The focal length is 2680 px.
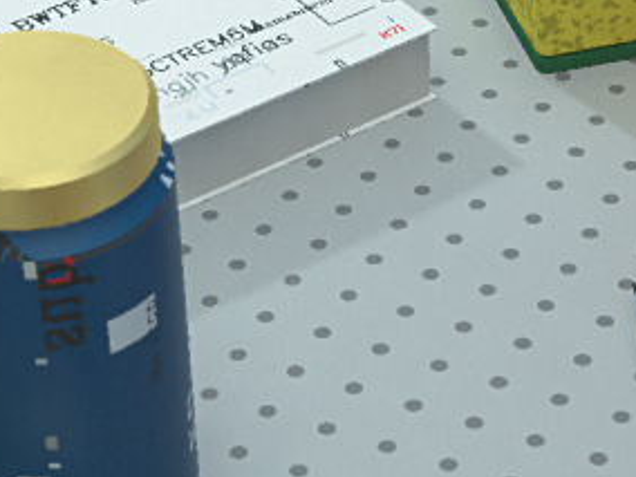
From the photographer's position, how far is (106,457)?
24.71 inches

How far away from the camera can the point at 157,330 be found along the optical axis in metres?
0.62

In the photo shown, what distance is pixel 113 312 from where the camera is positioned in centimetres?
60.3

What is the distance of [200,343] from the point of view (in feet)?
2.40
